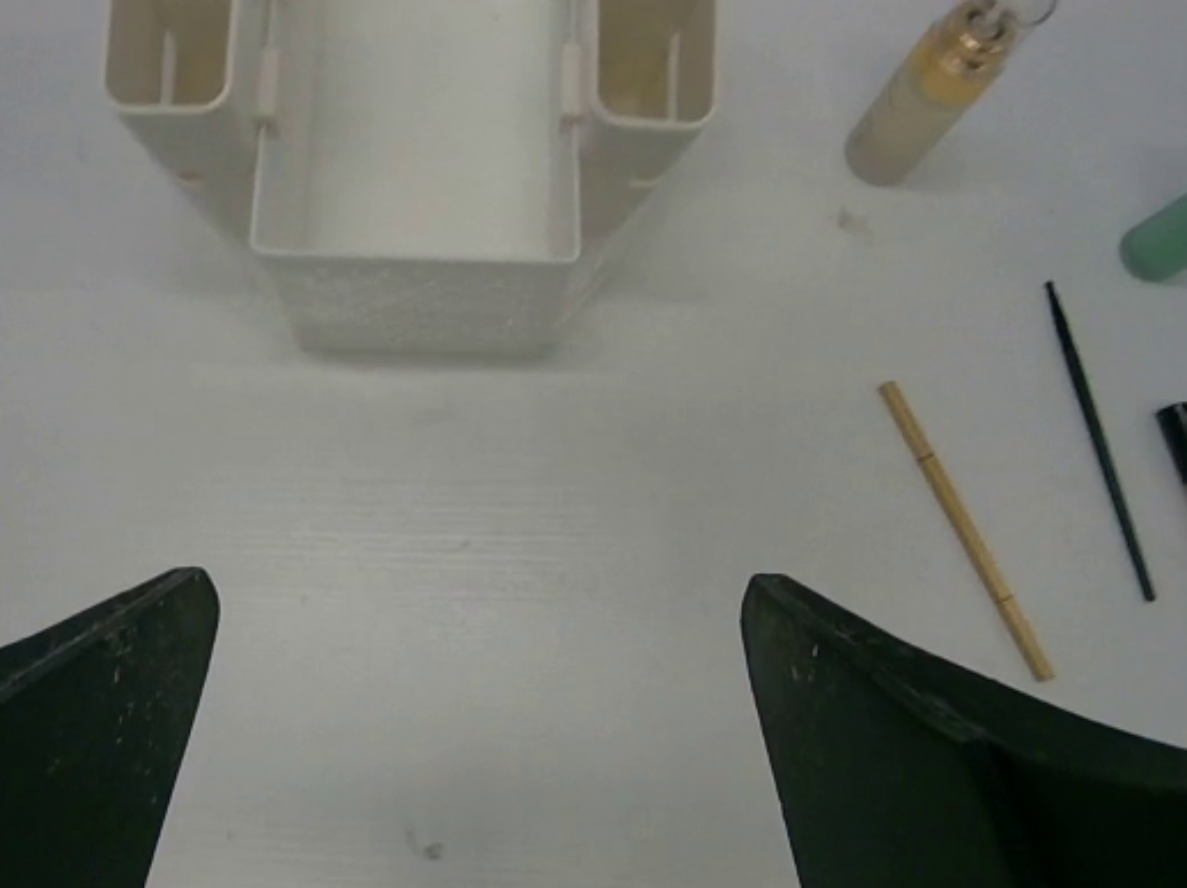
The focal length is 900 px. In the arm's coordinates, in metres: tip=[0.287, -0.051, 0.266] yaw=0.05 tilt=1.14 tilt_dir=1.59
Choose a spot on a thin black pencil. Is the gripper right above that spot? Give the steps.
Thin black pencil: pixel (1059, 317)
Going straight down, the gripper lands at: (452, 673)
Gap right in the image ≈ 0.302 m
Gap up in the image ≈ 0.179 m
Image right, in the arm's axes = (cos(yaw), sin(yaw)) = (cos(0.05), sin(0.05)) = (0.999, 0.050)
Image up, in the arm's axes = (-sin(yaw), cos(yaw)) = (-0.050, 0.999)
Move = gap right · image right + gap up · image up = 0.302 · (0.999, 0.050) + 0.179 · (-0.050, 0.999) = (0.293, 0.194) m
Goal = tip + move = (0.287, -0.051) + (0.293, 0.194) = (0.580, 0.143) m
Length of the move = √(0.293² + 0.194²) = 0.351 m
Lined up (within 0.02 m)? 0.351 ≥ 0.02, so no
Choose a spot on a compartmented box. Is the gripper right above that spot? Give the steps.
Compartmented box: pixel (432, 115)
Going straight down, the gripper lands at: (452, 673)
Gap right in the image ≈ -0.018 m
Gap up in the image ≈ 0.276 m
Image right, in the arm's axes = (cos(yaw), sin(yaw)) = (cos(0.05), sin(0.05)) = (0.999, 0.050)
Image up, in the arm's axes = (-sin(yaw), cos(yaw)) = (-0.050, 0.999)
Move = gap right · image right + gap up · image up = -0.018 · (0.999, 0.050) + 0.276 · (-0.050, 0.999) = (-0.032, 0.275) m
Goal = tip + move = (0.287, -0.051) + (-0.032, 0.275) = (0.255, 0.224) m
Length of the move = √((-0.032)² + 0.275²) = 0.277 m
Lined up (within 0.02 m)? 0.277 ≥ 0.02, so no
